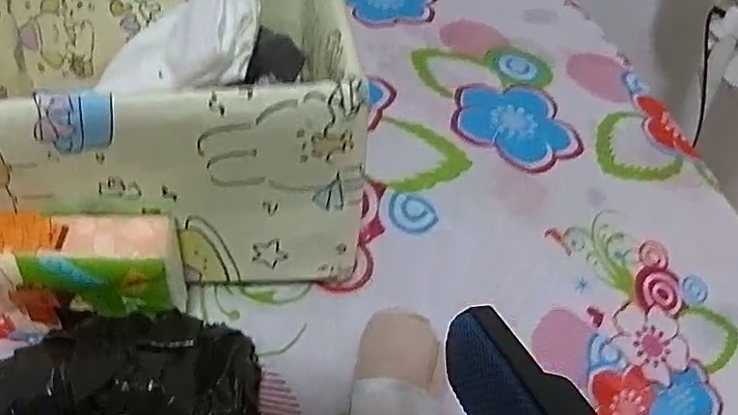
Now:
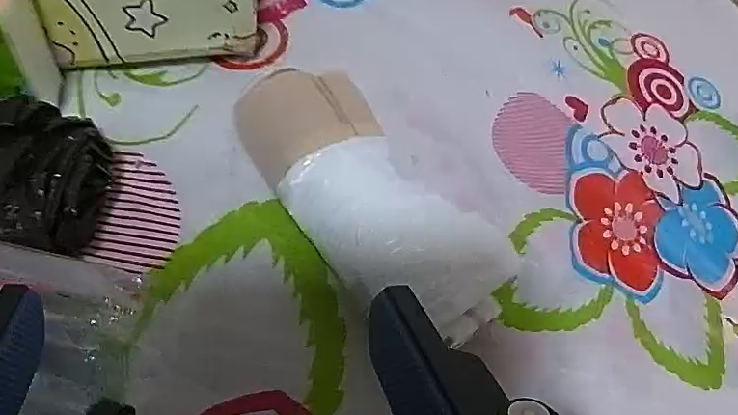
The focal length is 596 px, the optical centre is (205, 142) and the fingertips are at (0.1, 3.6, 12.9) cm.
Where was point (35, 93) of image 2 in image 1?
[178, 312]
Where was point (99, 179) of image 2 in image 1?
[257, 385]
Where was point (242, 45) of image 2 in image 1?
[342, 275]
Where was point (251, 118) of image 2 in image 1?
[371, 352]
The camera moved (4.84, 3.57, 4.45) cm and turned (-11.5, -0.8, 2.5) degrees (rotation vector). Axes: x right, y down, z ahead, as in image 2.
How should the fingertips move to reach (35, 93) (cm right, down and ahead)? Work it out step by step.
In image 1: (178, 312)
Lens distortion: small
Without the rotation = (178, 312) rotated by (11.5, 0.8, -2.5) degrees = (192, 189)
Disparity in x = 192 - 35 = 157 px
Pixels from centre = 192 - 205 = -13 px
Depth = (focal length * move right - pixels from centre * move ahead) / disparity = (596 * 4.84 - (-13) * 4.45) / 157 = (2884.64 - (-57.85)) / 157 = 2942.49 / 157 = 18.7 cm
Right of the camera ~ -5.5 cm
Down from the camera ~ -1.6 cm
From the fingertips = (right, down, depth) - fingertips = (-5.5, -1.6, 18.7) - (0.1, 3.6, 12.9) = (-5.6, -5.2, 5.8) cm
If I closed now, would that point be between the fingertips? no
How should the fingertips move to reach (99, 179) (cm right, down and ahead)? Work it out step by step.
In image 1: (257, 385)
Lens distortion: noticeable, but triangulation still works here
Without the rotation = (257, 385) rotated by (11.5, 0.8, -2.5) degrees = (270, 252)
Disparity in x = 270 - 99 = 171 px
Pixels from centre = 270 - 205 = 65 px
Depth = (focal length * move right - pixels from centre * move ahead) / disparity = (596 * 4.84 - 65 * 4.45) / 171 = (2884.64 - 289.25) / 171 = 2595.39 / 171 = 15.2 cm
Right of the camera = (x - centre x) * depth / focal length = (99 - 205) * 15.2 / 596 = -2.7 cm
Down from the camera = (y - centre y) * depth / focal length = (179 - 142) * 15.2 / 596 = 0.9 cm
From the fingertips = (right, down, depth) - fingertips = (-2.7, 0.9, 15.2) - (0.1, 3.6, 12.9) = (-2.8, -2.7, 2.3) cm
If I closed now, would that point be between the fingertips? no
